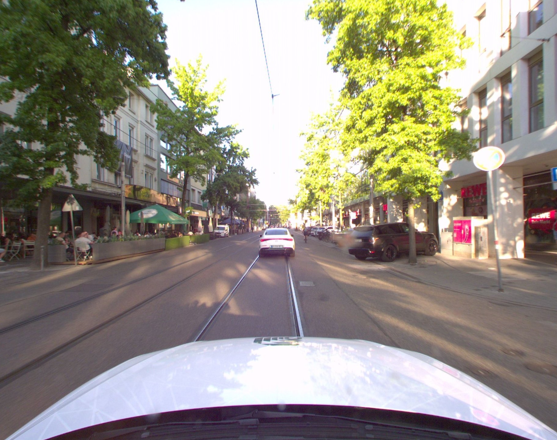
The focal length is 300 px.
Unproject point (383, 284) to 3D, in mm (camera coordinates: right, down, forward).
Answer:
(2836, 1732, 8018)

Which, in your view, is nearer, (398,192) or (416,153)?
(416,153)

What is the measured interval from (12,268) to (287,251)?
11.2 m

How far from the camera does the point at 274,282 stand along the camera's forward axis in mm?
8093

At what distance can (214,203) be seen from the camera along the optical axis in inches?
1677

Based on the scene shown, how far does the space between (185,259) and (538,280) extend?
13.4 metres

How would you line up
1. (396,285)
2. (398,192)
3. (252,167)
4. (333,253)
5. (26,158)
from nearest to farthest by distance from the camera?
(396,285) → (26,158) → (398,192) → (333,253) → (252,167)

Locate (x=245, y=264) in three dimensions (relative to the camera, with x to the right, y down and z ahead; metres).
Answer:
(-1.39, 1.82, 12.20)

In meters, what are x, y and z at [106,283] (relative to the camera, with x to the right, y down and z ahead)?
(-5.00, 1.81, 8.45)

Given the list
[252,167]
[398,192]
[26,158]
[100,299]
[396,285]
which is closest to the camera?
[100,299]

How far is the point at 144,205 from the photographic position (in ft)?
79.8

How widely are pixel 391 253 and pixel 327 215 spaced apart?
156 ft

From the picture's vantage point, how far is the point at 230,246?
76.9 ft

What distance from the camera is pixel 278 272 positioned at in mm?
9813

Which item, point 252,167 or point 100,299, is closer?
point 100,299

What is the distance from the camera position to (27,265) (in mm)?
12061

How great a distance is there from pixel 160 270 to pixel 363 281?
7099 millimetres

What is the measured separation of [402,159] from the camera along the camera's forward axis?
39.0 ft

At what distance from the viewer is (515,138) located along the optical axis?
448 inches

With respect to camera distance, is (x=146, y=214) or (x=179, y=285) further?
(x=146, y=214)

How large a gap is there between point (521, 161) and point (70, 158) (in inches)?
713

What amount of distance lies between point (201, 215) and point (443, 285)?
1447 inches

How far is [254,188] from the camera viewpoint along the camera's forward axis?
43.3 meters
